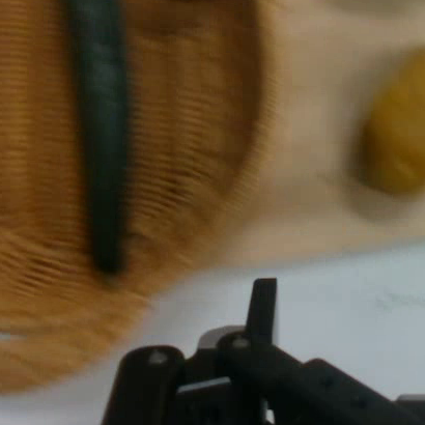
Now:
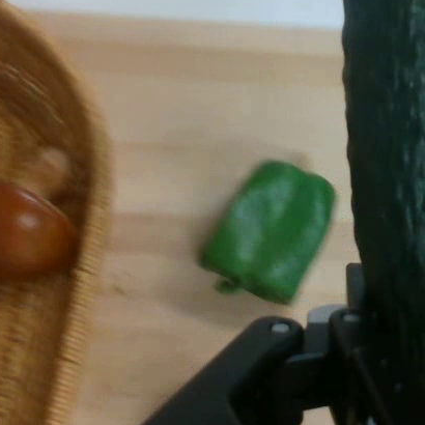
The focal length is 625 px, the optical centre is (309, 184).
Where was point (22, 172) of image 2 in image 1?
out of view
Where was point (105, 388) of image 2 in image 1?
[284, 84]
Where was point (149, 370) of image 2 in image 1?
[319, 62]
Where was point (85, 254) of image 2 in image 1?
out of view
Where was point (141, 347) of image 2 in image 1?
[307, 45]
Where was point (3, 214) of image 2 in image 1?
out of view
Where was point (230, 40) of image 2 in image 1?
out of view
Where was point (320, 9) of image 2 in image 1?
out of view
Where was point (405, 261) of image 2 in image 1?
out of view
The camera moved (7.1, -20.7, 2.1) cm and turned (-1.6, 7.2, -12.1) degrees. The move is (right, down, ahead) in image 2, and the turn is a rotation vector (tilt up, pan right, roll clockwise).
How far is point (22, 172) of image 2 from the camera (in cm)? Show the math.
In image 1: out of view, so can't triangulate
Depth ≈ 38.3 cm
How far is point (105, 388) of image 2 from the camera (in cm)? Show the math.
In image 1: (284, 84)
Lens distortion: small
Corrected for the turn = (284, 84) rotated by (1.6, -7.2, 12.1) degrees = (229, 54)
Shift in y = 54 - 388 = -334 px
Pixels from centre = 54 - 184 = -130 px
Depth = (focal length × move down - pixels from centre × move ahead) / shift = (625 × (-20.7) - (-130) × 2.1) / (-334) = (-12937.5 - (-273)) / (-334) = -12664.5 / (-334) = 37.9 cm
